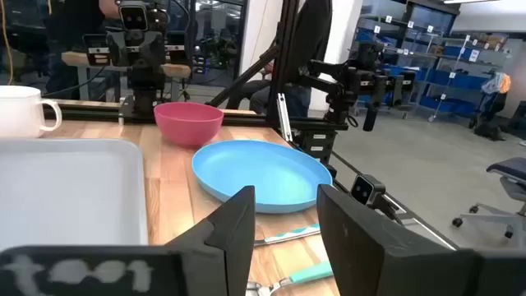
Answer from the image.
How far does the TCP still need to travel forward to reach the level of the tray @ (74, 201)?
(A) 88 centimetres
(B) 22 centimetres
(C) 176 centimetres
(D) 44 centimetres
B
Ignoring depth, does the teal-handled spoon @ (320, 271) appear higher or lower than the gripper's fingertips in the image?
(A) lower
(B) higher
A
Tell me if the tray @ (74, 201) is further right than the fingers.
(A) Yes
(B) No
B
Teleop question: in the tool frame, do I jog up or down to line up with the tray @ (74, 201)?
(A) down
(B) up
A
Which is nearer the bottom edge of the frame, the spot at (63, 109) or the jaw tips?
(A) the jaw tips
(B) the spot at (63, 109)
A
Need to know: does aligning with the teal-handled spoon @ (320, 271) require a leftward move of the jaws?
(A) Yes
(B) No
B
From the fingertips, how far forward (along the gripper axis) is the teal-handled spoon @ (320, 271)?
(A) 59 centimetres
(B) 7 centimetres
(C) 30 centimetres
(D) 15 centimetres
D
